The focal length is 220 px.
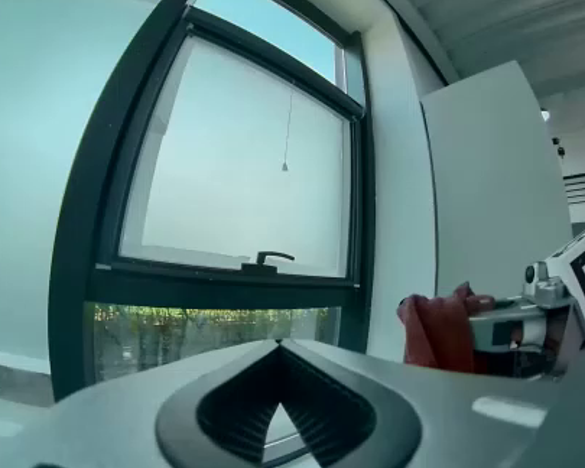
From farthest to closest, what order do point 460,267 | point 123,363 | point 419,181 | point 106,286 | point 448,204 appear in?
point 419,181 → point 448,204 → point 460,267 → point 123,363 → point 106,286

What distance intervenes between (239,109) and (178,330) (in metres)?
0.726

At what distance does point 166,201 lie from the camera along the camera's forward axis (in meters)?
0.528

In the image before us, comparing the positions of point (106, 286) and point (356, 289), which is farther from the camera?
point (356, 289)

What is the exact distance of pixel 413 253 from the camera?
753 mm

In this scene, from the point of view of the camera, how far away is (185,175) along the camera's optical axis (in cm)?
56.2

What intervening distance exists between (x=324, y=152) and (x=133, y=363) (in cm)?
100.2

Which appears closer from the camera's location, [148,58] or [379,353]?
[148,58]

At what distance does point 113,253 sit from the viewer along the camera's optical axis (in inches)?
15.12

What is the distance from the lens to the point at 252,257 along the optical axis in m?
0.668

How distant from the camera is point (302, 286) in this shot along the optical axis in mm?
689

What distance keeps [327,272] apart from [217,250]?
450 mm

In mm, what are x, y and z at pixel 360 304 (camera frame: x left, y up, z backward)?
(-272, -277, -836)

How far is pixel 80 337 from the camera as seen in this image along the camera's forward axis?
0.297 metres

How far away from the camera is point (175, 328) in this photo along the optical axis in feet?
1.700

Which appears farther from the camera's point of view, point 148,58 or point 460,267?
point 460,267

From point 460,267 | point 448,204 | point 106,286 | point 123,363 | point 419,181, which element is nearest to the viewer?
point 106,286

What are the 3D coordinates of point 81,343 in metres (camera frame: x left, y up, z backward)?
(0.419, -0.223, -0.297)

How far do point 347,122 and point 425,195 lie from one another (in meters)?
0.500

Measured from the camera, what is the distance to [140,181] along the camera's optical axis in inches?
19.21

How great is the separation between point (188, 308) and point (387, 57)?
4.600ft

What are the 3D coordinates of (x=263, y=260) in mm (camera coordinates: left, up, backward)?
(87, -81, -655)

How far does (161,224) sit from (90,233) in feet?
0.639
